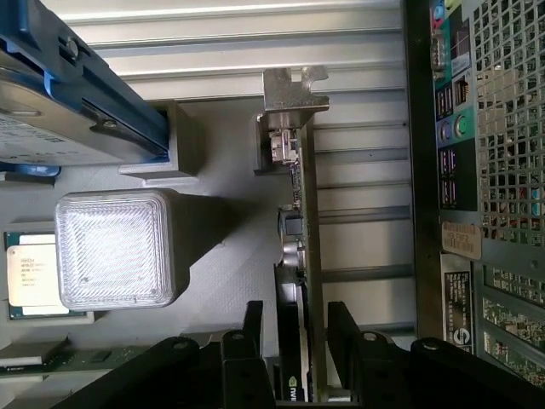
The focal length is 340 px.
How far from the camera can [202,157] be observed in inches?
8.44

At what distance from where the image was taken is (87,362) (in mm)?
203

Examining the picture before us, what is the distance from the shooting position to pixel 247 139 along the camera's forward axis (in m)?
0.216

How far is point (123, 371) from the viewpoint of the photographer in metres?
0.091

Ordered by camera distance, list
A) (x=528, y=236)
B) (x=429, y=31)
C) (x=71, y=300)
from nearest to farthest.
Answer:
(x=71, y=300) < (x=528, y=236) < (x=429, y=31)

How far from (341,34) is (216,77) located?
0.087 metres

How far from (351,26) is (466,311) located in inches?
7.69

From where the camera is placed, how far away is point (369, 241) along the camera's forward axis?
8.80 inches

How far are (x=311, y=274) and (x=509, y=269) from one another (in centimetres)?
8.7

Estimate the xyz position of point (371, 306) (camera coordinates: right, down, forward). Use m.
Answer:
(0.066, 0.066, 0.224)

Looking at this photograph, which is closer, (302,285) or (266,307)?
(302,285)

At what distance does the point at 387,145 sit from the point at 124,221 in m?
0.186

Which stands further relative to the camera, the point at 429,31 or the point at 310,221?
the point at 429,31

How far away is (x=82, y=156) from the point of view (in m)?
0.179

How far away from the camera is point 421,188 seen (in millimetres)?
203

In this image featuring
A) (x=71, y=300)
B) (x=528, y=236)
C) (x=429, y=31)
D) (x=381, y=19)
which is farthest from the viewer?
(x=381, y=19)

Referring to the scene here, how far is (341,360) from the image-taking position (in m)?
0.124

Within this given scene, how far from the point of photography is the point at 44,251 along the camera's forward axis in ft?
0.661

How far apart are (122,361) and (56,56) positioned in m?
0.181

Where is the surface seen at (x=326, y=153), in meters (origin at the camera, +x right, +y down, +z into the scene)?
(0.035, -0.036, 0.222)

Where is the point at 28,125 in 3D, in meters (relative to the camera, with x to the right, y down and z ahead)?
(-0.088, -0.030, 0.120)

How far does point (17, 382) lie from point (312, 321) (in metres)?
0.206

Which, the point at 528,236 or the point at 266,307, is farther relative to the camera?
the point at 266,307
